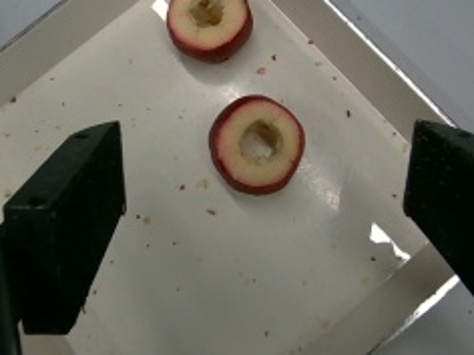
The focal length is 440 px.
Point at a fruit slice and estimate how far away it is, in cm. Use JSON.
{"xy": [258, 131], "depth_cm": 13.8}
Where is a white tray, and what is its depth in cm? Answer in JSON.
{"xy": [296, 273], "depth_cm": 14.0}
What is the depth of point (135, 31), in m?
0.168
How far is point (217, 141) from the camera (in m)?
0.133
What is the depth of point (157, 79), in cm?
16.2
